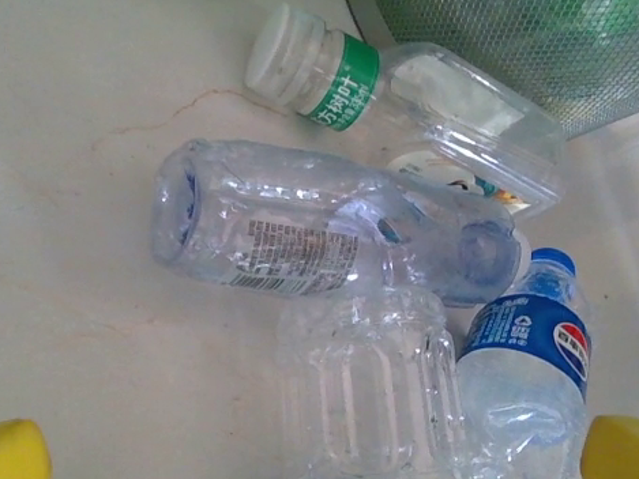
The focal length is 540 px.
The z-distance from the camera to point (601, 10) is 24cm.
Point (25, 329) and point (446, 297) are 16cm apart.
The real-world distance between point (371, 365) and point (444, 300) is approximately 7cm.
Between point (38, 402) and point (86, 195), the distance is 7cm.
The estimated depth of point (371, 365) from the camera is 17cm.
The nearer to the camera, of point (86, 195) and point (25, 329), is point (25, 329).
